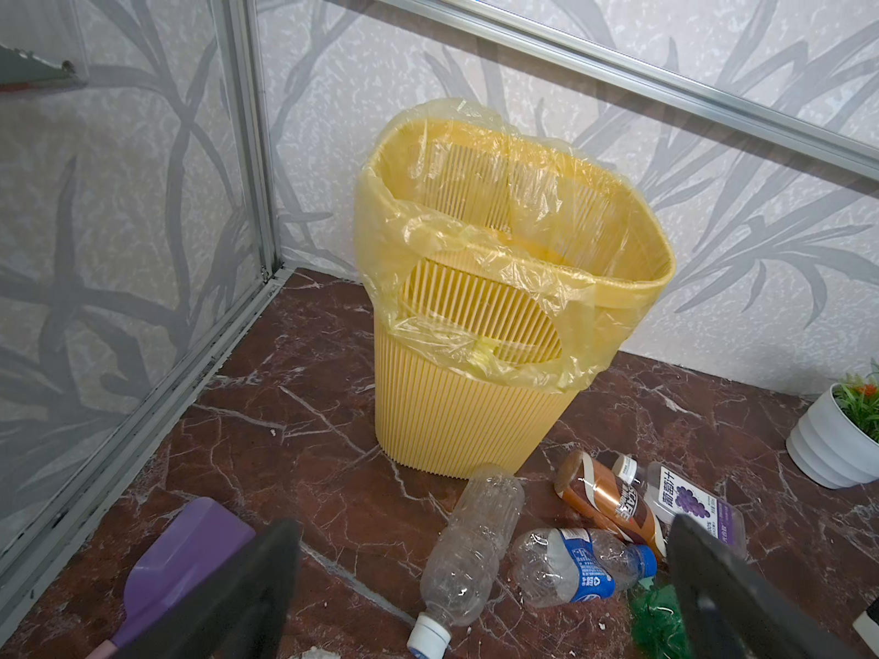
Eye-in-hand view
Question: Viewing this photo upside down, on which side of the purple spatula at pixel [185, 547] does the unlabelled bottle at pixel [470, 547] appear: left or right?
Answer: Left.

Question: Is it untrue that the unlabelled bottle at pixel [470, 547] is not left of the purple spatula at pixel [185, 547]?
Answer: No.

